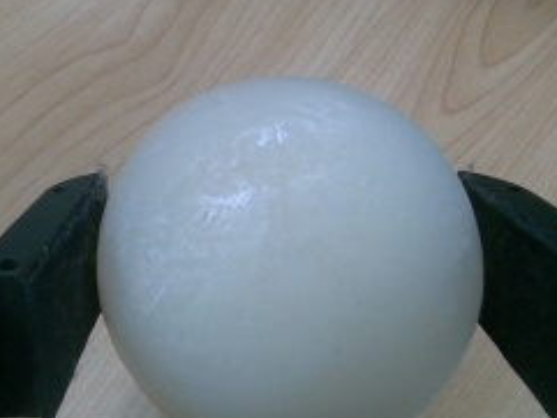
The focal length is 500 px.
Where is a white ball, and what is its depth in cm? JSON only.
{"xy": [290, 255], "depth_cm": 7.0}
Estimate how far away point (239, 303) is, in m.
0.069
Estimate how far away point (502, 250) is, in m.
0.083
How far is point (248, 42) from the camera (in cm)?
20.0
